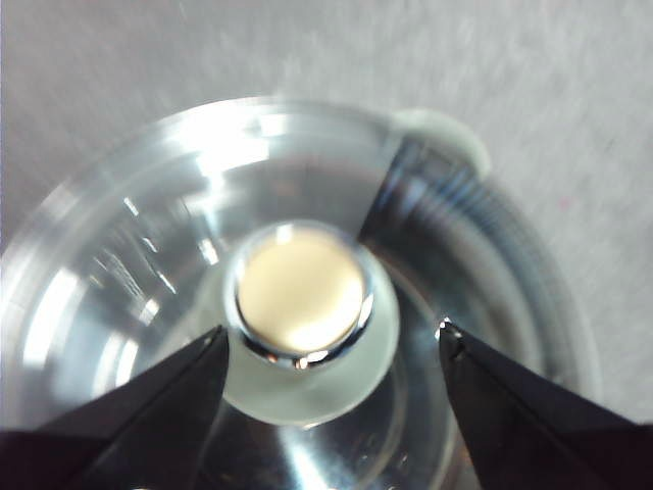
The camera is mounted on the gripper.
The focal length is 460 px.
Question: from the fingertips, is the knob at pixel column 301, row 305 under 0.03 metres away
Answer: yes

